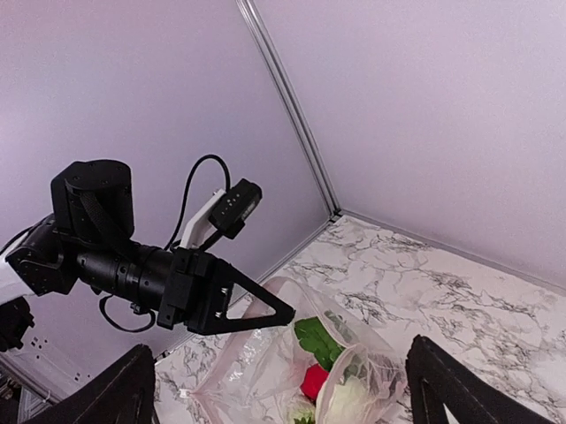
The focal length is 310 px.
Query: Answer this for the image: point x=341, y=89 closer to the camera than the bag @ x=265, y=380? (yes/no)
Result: no
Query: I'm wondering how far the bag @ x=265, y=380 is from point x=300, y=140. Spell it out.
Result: six hundred fifteen millimetres
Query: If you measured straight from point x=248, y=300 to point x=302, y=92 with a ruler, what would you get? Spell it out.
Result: five hundred forty-two millimetres
